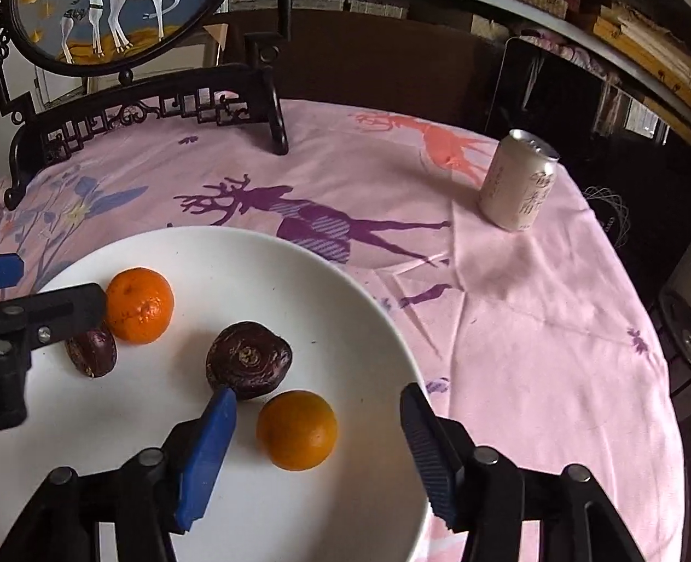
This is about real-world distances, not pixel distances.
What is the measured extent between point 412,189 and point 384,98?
722mm

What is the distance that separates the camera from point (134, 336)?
0.157 meters

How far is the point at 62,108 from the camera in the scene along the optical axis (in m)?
0.267

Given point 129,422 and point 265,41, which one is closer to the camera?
point 129,422

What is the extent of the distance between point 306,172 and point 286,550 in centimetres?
30.8

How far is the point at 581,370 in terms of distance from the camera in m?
0.195

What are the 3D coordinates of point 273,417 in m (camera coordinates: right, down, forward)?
(-0.029, 0.056, 0.130)

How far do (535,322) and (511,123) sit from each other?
82.7cm

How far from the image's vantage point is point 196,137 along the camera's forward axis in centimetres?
36.5

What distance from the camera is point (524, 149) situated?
0.253m

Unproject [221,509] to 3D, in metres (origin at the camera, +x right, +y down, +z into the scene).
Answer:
(-0.056, 0.104, 0.121)

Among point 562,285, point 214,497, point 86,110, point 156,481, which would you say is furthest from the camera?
point 86,110

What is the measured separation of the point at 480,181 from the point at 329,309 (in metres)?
0.276

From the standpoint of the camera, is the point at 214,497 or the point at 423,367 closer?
the point at 214,497

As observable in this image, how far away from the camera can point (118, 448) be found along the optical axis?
129 millimetres

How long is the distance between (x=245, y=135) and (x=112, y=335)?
293 mm

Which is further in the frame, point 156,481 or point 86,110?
point 86,110

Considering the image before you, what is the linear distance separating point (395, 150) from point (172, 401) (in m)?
0.350

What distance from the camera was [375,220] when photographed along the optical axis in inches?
10.88

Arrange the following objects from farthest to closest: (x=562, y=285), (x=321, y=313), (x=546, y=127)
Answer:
(x=546, y=127) → (x=562, y=285) → (x=321, y=313)

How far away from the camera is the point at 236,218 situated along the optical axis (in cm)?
25.7

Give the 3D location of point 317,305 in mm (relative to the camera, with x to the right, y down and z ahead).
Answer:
(-16, 14, 188)

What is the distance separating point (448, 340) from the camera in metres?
0.201
